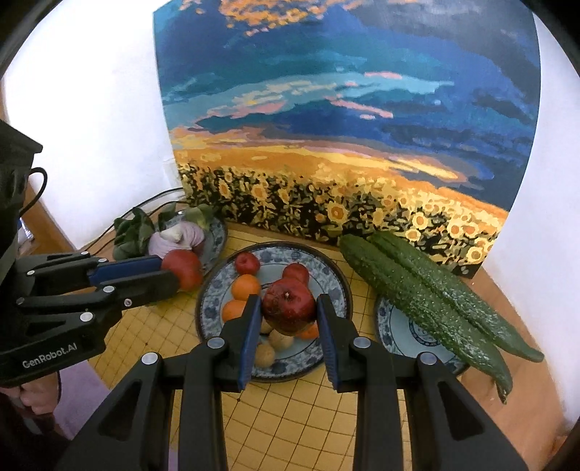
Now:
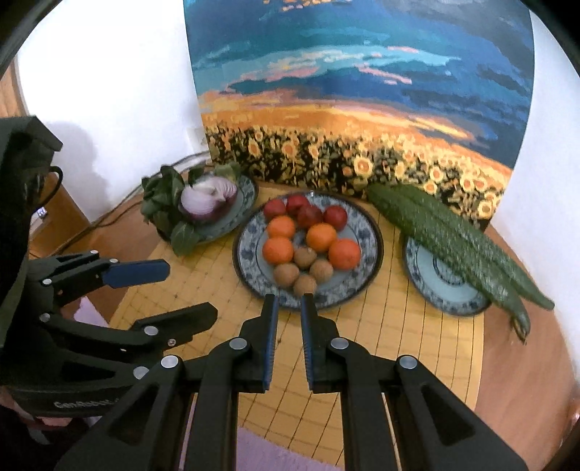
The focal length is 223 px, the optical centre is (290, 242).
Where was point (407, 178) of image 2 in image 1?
[387, 225]
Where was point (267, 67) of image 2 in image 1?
[232, 103]
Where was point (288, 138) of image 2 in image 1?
[257, 181]
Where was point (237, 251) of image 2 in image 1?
[200, 308]
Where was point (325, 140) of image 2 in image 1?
[295, 184]
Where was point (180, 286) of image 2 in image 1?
[150, 333]
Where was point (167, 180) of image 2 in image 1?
[135, 226]
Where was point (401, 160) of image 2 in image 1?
[379, 206]
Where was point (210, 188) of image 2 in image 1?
[176, 236]
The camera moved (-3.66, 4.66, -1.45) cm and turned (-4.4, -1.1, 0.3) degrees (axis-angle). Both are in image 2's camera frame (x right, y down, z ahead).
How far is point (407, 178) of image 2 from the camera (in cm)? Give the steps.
Same point in image 1: (387, 225)
Lens distortion: too large to triangulate
Depth by eye: about 26.5 cm
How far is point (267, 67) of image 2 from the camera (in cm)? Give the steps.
Same point in image 1: (232, 103)
Lens distortion: too large to triangulate
Depth by eye: about 22.9 cm
